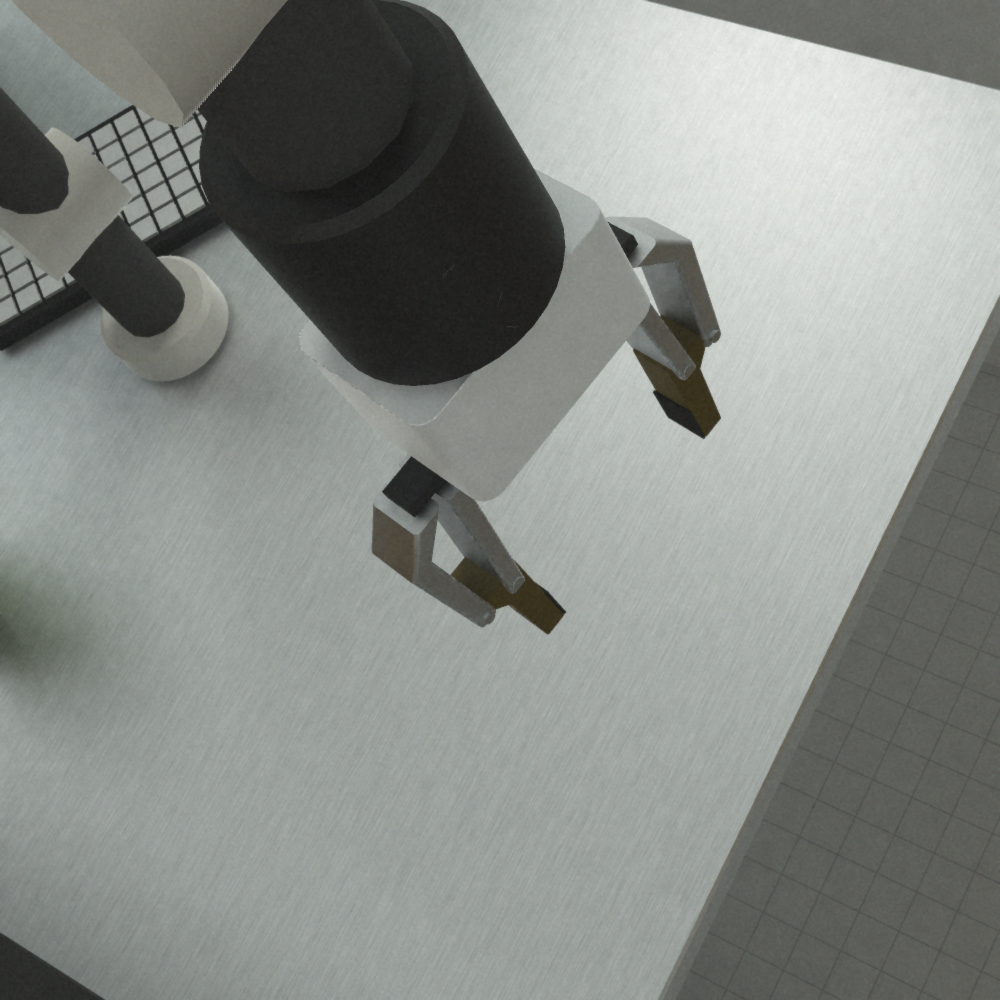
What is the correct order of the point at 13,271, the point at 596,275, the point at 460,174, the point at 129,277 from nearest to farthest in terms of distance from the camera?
the point at 460,174
the point at 596,275
the point at 129,277
the point at 13,271

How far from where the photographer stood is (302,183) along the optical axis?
0.40 meters

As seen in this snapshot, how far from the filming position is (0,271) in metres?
1.20

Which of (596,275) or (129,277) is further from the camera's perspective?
(129,277)

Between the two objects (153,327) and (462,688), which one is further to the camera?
(153,327)

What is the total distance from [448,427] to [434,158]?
0.292 feet

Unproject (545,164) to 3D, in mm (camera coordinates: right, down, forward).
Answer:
(30, -222, 1118)

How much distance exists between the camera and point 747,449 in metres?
1.00

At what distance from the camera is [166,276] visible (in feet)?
3.59

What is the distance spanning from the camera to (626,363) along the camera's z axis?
1.04 meters

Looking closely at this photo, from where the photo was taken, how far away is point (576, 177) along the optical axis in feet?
3.63

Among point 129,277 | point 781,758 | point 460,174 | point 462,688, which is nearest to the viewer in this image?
point 460,174

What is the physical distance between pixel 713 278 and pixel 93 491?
0.43m

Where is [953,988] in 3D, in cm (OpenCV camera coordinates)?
(45.9, 49.4, 170.8)

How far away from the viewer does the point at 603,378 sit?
3.420 ft

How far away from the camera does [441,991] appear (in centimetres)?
92.3

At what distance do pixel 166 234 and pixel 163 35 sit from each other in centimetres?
86.5

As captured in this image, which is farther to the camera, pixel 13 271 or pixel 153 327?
pixel 13 271

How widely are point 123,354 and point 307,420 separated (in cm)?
13.4

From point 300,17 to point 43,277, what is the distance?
0.88 meters

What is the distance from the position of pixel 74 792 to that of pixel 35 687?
79 mm

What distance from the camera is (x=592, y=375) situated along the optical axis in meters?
0.49

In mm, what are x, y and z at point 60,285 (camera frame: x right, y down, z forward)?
(-306, -149, 1176)
